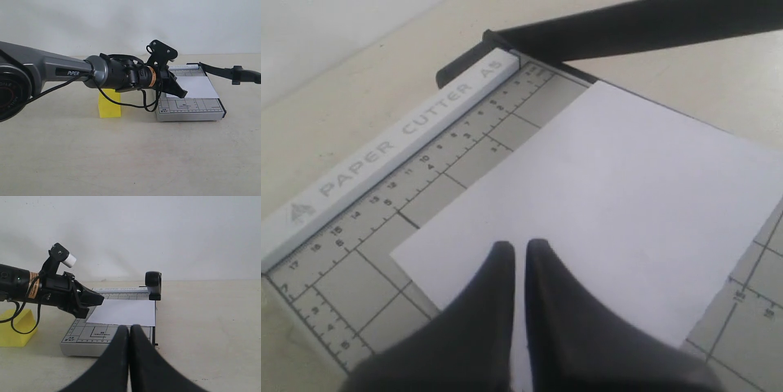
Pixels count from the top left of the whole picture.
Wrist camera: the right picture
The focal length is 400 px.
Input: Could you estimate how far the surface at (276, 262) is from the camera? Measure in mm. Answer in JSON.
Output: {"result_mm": 162}
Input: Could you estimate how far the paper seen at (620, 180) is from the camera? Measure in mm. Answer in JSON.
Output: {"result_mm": 174}
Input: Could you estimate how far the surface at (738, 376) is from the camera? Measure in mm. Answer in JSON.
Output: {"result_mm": 132}
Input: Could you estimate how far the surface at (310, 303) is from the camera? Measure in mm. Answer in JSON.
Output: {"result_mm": 152}
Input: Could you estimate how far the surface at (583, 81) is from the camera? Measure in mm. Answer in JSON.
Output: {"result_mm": 227}
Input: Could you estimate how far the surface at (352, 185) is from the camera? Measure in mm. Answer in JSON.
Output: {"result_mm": 182}
